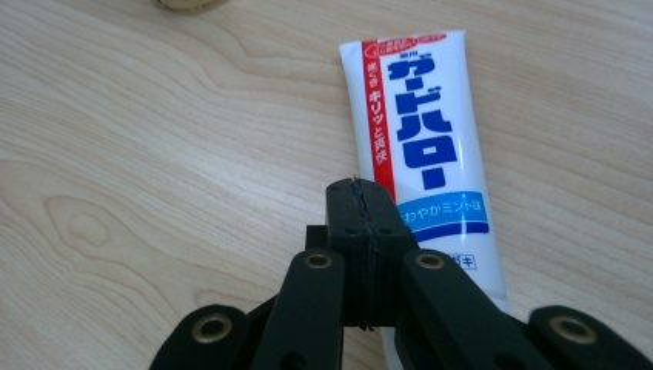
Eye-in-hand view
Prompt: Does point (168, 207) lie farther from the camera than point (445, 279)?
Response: yep

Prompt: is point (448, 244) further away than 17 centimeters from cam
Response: nope

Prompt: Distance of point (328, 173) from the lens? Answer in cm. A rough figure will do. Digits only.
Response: 15

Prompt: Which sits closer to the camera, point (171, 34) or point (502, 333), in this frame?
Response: point (502, 333)

